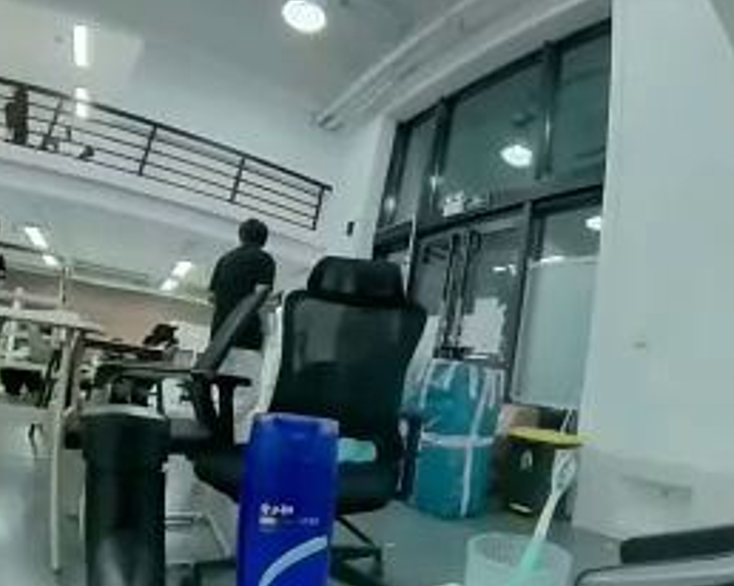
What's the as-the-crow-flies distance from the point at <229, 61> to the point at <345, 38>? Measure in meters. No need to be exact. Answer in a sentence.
The point at <345, 38> lies at a distance from the point at <229, 61> of about 1.6 meters.
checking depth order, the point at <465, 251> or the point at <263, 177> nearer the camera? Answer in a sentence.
Between the point at <465, 251> and the point at <263, 177>, the one that comes first in depth is the point at <465, 251>.
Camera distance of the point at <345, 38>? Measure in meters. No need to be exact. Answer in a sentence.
The point at <345, 38> has a depth from the camera of 5.6 meters.
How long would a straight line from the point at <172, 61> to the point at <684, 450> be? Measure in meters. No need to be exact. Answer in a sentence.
The point at <172, 61> and the point at <684, 450> are 6.9 meters apart.
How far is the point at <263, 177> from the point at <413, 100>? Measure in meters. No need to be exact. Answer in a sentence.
The point at <413, 100> lies at a distance from the point at <263, 177> of about 2.3 meters.
